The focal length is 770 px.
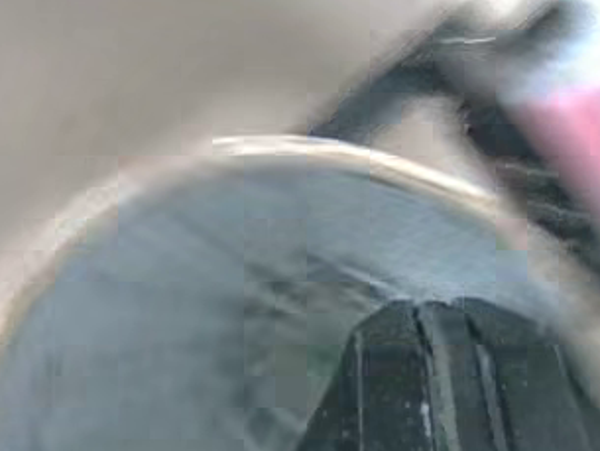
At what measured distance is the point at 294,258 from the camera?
120 millimetres

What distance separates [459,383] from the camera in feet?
0.228

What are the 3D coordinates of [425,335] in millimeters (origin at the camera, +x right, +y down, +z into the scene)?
(13, 11, 77)

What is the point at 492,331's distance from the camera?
0.252ft

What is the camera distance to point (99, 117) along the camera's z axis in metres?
0.233

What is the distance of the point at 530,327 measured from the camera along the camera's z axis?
77 millimetres

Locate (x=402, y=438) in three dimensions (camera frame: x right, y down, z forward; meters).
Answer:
(0.009, 0.018, 0.064)

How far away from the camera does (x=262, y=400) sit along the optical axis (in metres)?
0.132

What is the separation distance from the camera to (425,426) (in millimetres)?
65

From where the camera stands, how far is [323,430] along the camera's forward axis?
0.067 meters

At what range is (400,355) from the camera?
2.90 inches
